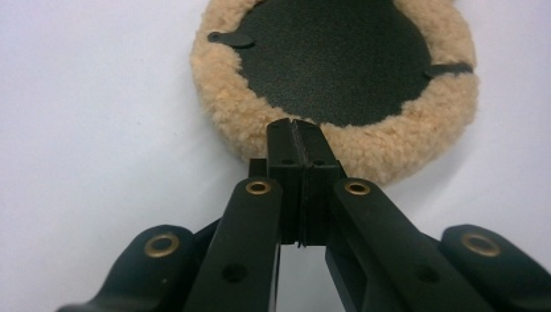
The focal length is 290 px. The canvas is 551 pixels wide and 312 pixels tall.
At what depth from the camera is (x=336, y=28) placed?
0.139 metres

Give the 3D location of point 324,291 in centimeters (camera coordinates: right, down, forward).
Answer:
(1.9, 5.2, 11.0)

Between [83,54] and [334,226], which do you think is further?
[83,54]

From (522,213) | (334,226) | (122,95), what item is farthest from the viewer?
(122,95)

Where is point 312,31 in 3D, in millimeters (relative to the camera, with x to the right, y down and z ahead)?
(18, -60, 138)

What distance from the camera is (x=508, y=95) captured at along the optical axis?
0.515 feet

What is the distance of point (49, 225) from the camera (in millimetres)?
116

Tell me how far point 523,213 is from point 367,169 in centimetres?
8.1

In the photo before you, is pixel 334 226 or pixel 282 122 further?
pixel 282 122

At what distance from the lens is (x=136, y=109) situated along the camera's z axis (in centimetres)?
14.5

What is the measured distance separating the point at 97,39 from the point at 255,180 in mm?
154

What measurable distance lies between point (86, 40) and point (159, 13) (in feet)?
0.148

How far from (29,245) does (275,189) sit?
0.356 ft

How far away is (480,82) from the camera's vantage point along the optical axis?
0.527 feet

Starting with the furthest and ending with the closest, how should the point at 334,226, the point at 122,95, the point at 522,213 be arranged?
the point at 122,95
the point at 522,213
the point at 334,226

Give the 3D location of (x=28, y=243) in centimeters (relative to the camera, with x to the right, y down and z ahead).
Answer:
(-9.8, 3.5, 11.3)

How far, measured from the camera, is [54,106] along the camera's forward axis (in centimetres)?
14.4

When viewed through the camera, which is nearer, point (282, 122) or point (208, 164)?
point (282, 122)

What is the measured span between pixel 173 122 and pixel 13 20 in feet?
0.424

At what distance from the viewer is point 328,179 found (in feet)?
0.263

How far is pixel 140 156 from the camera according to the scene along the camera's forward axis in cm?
13.3

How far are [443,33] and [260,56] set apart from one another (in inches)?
3.39

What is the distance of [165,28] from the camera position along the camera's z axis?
17.3 centimetres
